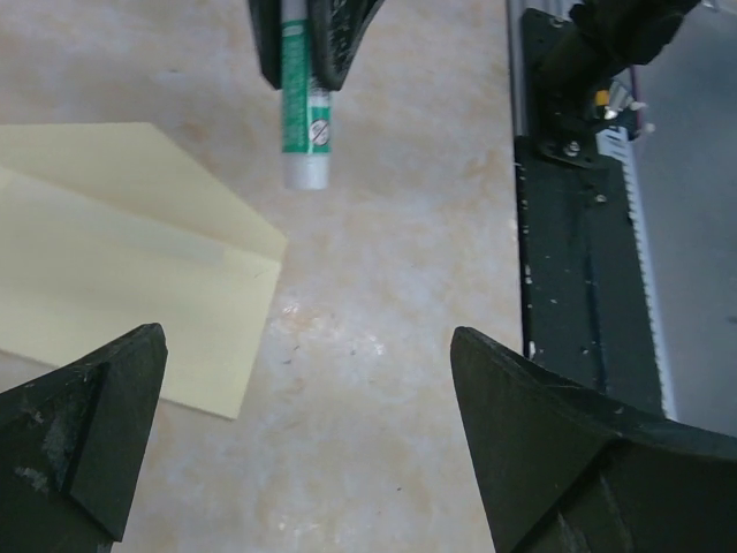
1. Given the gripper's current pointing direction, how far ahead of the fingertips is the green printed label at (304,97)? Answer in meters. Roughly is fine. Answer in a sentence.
The remaining forward travel before the fingers are even with the green printed label at (304,97) is 0.09 m.
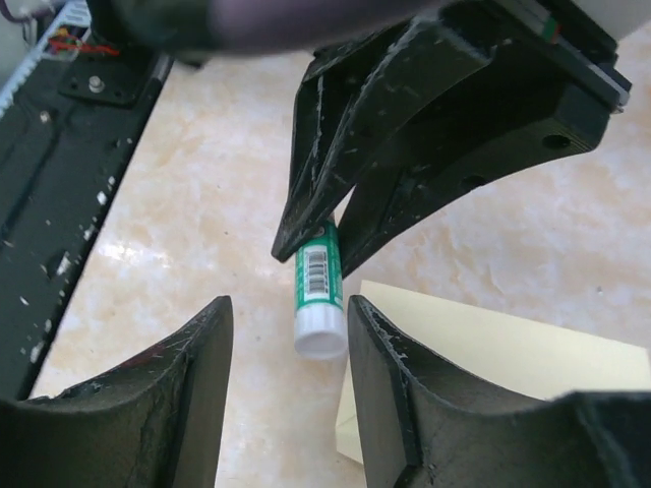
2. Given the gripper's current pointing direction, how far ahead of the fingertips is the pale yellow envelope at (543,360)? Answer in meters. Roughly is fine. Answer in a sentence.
The remaining forward travel before the fingers are even with the pale yellow envelope at (543,360) is 0.06 m.
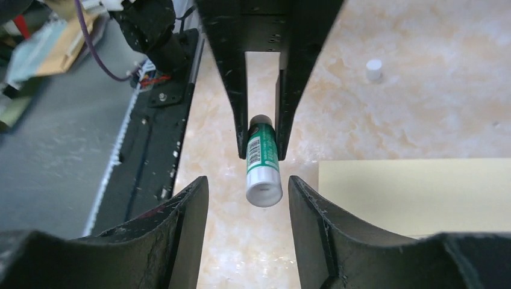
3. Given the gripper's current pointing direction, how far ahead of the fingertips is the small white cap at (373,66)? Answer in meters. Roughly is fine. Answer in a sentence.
The remaining forward travel before the fingers are even with the small white cap at (373,66) is 0.23 m.
